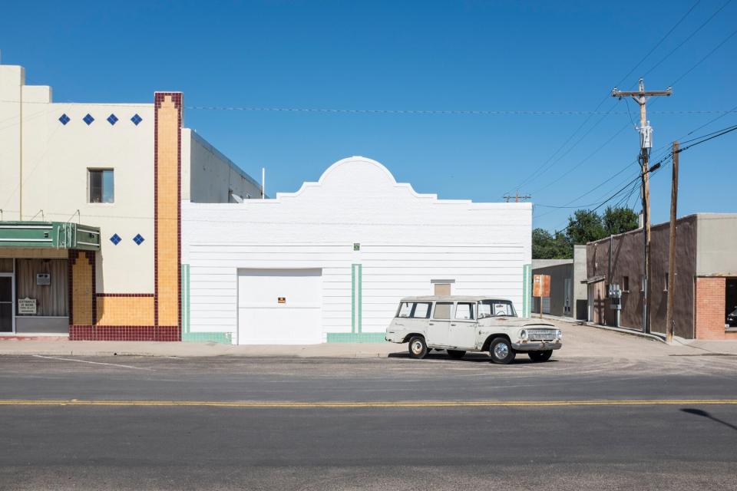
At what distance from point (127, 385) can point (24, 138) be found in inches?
541

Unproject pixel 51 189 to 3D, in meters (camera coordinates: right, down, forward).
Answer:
(-11.02, -1.96, 23.59)

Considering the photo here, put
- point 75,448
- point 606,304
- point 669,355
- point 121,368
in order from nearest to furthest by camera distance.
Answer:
point 75,448 < point 121,368 < point 669,355 < point 606,304

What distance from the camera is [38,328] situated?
2403cm

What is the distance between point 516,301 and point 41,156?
56.6ft

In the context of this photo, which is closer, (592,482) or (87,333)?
(592,482)

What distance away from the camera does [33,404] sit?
11.4m

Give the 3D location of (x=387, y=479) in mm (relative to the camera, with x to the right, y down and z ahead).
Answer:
(199, 2470, 7160)

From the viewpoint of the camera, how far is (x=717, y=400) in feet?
38.6

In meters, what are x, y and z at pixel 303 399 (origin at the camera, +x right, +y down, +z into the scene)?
(-1.15, 2.73, 12.02)

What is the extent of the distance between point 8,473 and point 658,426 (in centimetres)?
832

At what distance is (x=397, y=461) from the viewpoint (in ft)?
25.7

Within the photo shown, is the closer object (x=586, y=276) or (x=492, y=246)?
(x=492, y=246)

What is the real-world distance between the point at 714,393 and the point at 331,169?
1462 cm

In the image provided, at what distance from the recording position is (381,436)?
9.03 metres

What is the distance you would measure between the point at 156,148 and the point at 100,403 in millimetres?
13878

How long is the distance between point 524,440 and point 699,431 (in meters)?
2.57

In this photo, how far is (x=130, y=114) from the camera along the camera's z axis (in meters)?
23.6

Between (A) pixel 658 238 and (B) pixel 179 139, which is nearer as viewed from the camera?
(B) pixel 179 139

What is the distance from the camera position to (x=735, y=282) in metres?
24.7

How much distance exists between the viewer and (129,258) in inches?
928

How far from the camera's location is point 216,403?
11.4m

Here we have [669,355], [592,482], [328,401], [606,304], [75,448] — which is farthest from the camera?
[606,304]
